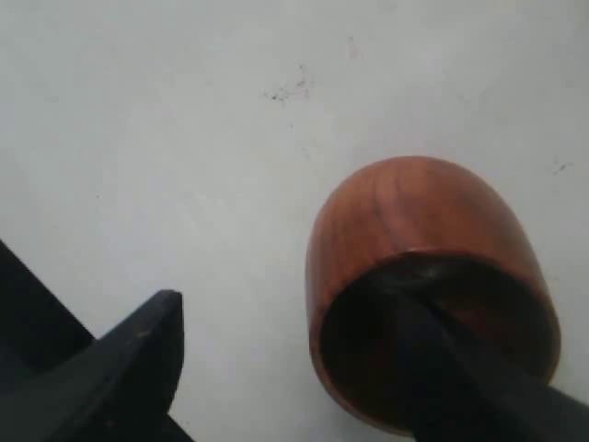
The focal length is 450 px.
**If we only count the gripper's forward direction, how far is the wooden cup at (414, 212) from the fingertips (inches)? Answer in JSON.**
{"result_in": 0.5}

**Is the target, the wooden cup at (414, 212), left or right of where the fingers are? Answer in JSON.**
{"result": "right"}

